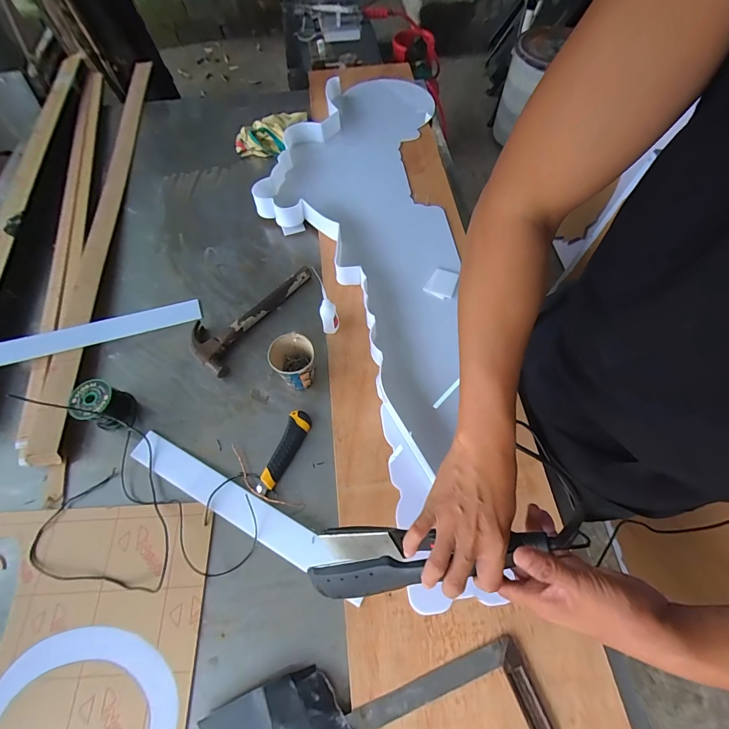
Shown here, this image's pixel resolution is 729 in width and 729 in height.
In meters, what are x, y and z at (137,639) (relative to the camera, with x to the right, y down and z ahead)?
(-0.321, 0.390, 0.508)

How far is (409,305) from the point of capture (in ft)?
2.584

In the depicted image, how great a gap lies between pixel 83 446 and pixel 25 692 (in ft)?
1.099

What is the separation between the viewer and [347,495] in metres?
0.569

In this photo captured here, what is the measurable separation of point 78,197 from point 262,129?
1.668ft

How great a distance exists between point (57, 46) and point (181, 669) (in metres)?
2.167

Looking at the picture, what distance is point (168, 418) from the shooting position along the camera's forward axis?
0.655 meters

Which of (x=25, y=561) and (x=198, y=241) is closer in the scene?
(x=25, y=561)

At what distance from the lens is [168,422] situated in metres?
0.651

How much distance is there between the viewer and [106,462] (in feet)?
2.039

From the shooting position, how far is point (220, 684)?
48.1 cm

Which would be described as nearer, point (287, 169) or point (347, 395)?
point (347, 395)

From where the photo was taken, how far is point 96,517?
58.0cm

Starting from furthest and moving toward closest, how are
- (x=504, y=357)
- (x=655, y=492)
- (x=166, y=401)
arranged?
1. (x=166, y=401)
2. (x=655, y=492)
3. (x=504, y=357)

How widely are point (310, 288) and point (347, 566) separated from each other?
0.559m

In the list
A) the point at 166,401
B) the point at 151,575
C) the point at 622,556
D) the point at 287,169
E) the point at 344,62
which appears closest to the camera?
the point at 151,575

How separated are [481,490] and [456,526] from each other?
4.2 centimetres

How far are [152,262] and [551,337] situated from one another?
83.6 cm

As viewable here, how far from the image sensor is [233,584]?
531mm

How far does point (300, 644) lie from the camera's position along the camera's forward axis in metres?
0.507

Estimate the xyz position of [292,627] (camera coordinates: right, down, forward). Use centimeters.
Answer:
(-10.3, 37.7, 51.5)

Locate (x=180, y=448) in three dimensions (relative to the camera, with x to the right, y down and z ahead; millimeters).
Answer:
(-324, 148, 631)

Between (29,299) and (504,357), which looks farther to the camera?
(29,299)
